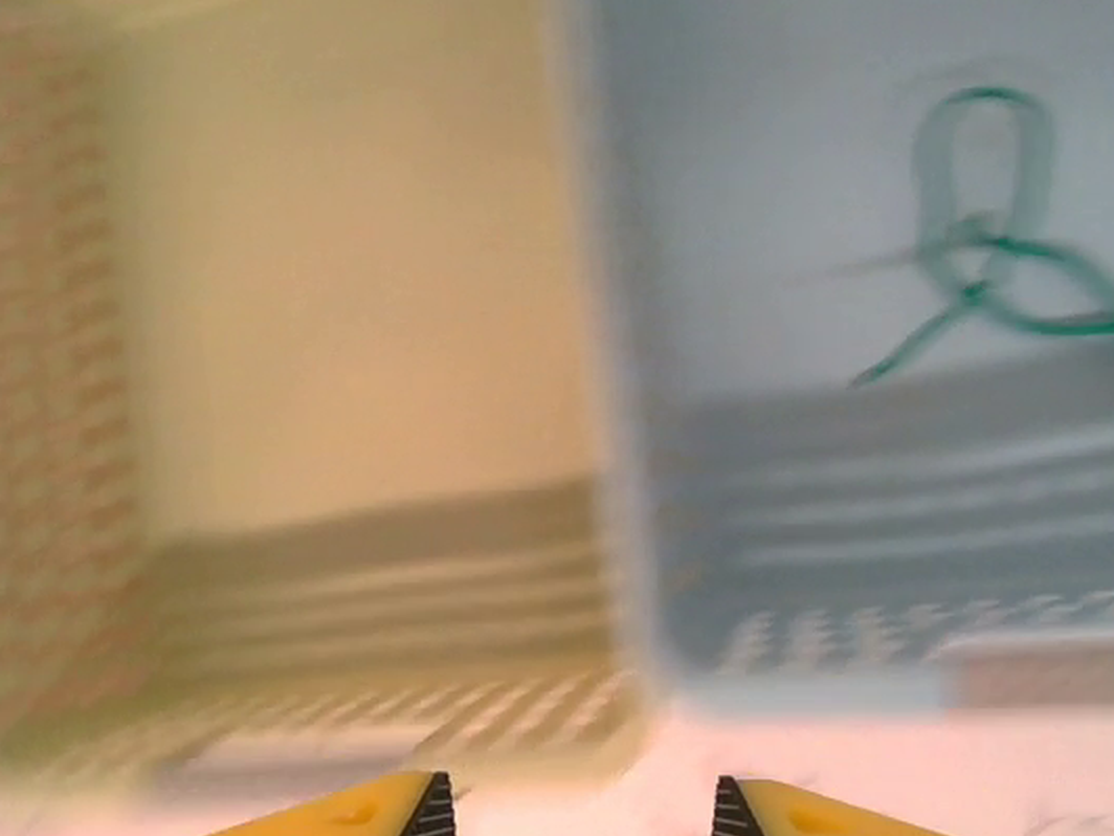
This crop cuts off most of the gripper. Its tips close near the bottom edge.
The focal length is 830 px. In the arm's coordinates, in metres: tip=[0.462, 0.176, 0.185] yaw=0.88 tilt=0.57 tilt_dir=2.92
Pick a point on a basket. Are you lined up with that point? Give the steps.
Basket: pixel (256, 292)
Spot straight below the gripper: (740, 639)
Offset right in the picture: about -0.175 m
Offset up in the picture: about 0.122 m
Picture right, in the arm's axes = (cos(yaw), sin(yaw)) = (cos(0.88), sin(0.88)) = (0.637, 0.771)
Picture up, in the arm's axes = (-sin(yaw), cos(yaw)) = (-0.771, 0.637)
Move = offset right * picture right + offset up * picture up = -0.175 * (0.637, 0.771) + 0.122 * (-0.771, 0.637) = (-0.206, -0.057) m
Target = tip + move = (0.462, 0.176) + (-0.206, -0.057) = (0.256, 0.119) m
Length of the move = sqrt((-0.206)^2 + (-0.057)^2) = 0.214 m
Lined up (within 0.02 m)? 0.214 >= 0.02, so no
